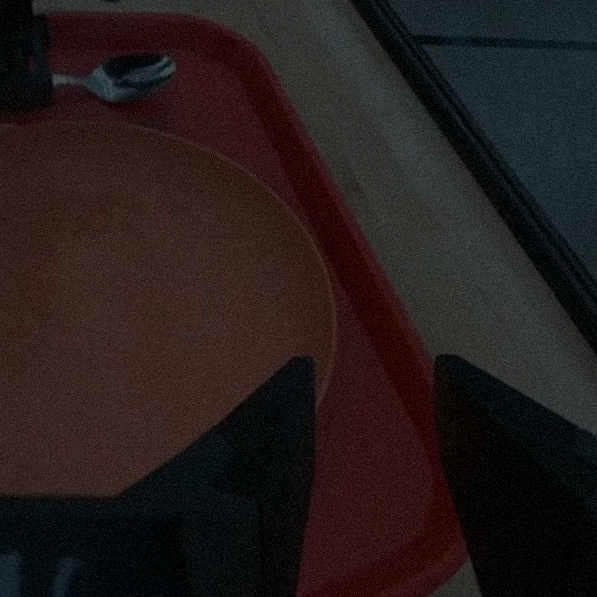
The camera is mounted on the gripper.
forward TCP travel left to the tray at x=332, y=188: 28.8 centimeters
